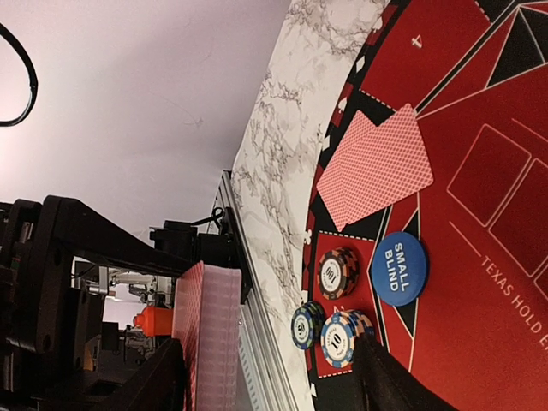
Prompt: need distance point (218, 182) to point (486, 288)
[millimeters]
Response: 625 millimeters.

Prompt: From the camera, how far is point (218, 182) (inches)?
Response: 27 inches.

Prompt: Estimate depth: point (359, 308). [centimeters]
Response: 21 centimeters.

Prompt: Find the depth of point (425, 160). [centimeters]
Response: 17 centimeters.

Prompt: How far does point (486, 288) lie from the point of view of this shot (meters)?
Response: 0.12 meters.

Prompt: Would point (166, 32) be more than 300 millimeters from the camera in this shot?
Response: Yes.

